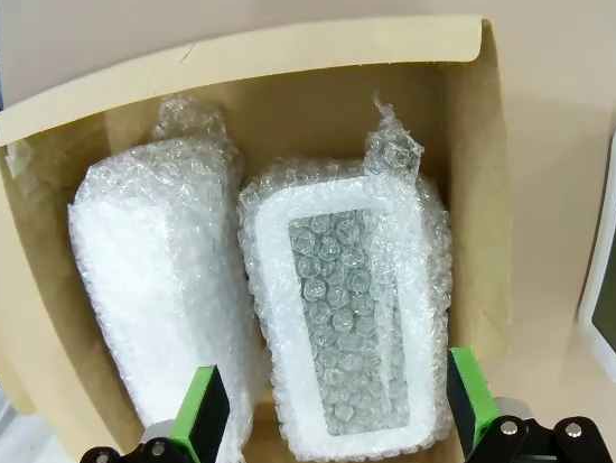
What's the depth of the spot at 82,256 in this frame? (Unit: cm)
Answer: 15.0 cm.
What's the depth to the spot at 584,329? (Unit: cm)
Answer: That's 20.7 cm.
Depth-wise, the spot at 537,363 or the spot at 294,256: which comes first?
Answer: Going with the spot at 294,256.
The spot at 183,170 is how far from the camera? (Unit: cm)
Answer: It's roughly 14.8 cm from the lens.
